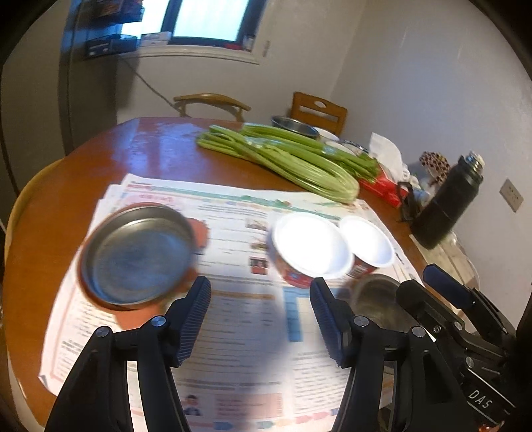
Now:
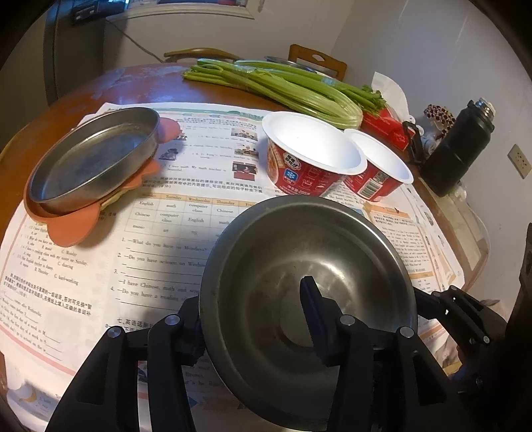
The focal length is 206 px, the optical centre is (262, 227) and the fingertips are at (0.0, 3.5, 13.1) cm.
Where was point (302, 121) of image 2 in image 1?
[303, 222]
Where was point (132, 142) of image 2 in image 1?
[170, 243]
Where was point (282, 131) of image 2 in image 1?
[286, 241]
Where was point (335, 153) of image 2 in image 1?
[328, 255]
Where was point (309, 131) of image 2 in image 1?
[308, 233]
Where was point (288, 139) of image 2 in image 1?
[290, 251]
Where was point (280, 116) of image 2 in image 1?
[285, 221]
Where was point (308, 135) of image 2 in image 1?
[307, 239]
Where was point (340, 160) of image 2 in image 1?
[330, 263]
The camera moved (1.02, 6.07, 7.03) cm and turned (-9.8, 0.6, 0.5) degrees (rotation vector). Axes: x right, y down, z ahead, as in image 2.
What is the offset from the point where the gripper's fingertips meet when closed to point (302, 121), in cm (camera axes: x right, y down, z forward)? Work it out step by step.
Match in image 1: (303, 222)
Lens distortion: too large to triangulate
Depth ≈ 20.4 cm
Right of the camera ≈ 4.4 cm
Down from the camera ≈ -11.8 cm
From the fingertips = (right, down, depth) - fingertips = (4.4, -11.8, 20.4) - (0.0, 3.5, 13.1) = (4.4, -15.3, 7.3) cm
If I closed now, would that point be between the fingertips? no
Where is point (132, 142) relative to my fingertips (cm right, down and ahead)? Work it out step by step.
Match in image 1: (170, 243)
Lens distortion: too large to triangulate
Depth ≈ 15.0 cm
Right of the camera ≈ -12.0 cm
Down from the camera ≈ -7.9 cm
From the fingertips = (right, down, depth) - fingertips = (-12.0, -7.9, 15.0) - (0.0, 3.5, 13.1) = (-12.0, -11.4, 1.9) cm
If I closed now, would that point be between the fingertips? no
